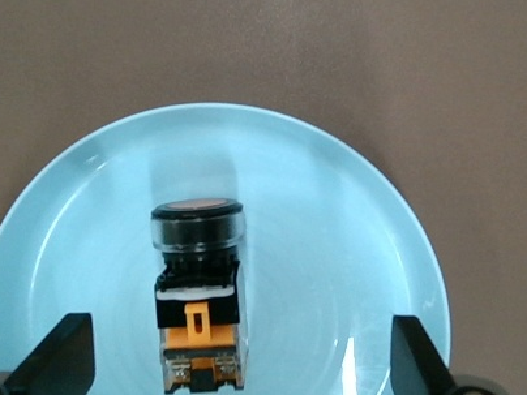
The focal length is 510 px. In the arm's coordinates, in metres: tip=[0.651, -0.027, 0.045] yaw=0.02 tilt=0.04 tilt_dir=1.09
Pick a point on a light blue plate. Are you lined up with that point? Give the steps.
Light blue plate: pixel (348, 226)
Going straight down, the gripper lands at: (244, 321)
Gap right in the image ≈ 0.043 m
Gap up in the image ≈ 0.029 m
Image right, in the arm's axes = (cos(yaw), sin(yaw)) = (cos(0.02), sin(0.02)) = (1.000, 0.020)
Image up, in the arm's axes = (-sin(yaw), cos(yaw)) = (-0.020, 1.000)
Move = gap right · image right + gap up · image up = 0.043 · (1.000, 0.020) + 0.029 · (-0.020, 1.000) = (0.042, 0.030) m
Goal = tip + move = (0.651, -0.027) + (0.042, 0.030) = (0.693, 0.003) m
Distance to move = √(0.042² + 0.030²) = 0.052 m
Lined up (within 0.02 m)? 0.052 ≥ 0.02, so no
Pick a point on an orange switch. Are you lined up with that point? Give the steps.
Orange switch: pixel (198, 297)
Going straight down, the gripper lands at: (244, 321)
Gap right in the image ≈ -0.016 m
Gap up in the image ≈ 0.010 m
Image right, in the arm's axes = (cos(yaw), sin(yaw)) = (cos(0.02), sin(0.02)) = (1.000, 0.020)
Image up, in the arm's axes = (-sin(yaw), cos(yaw)) = (-0.020, 1.000)
Move = gap right · image right + gap up · image up = -0.016 · (1.000, 0.020) + 0.010 · (-0.020, 1.000) = (-0.016, 0.010) m
Goal = tip + move = (0.651, -0.027) + (-0.016, 0.010) = (0.635, -0.017) m
Distance to move = √((-0.016)² + 0.010²) = 0.019 m
Lined up (within 0.02 m)? 0.019 < 0.02, so yes
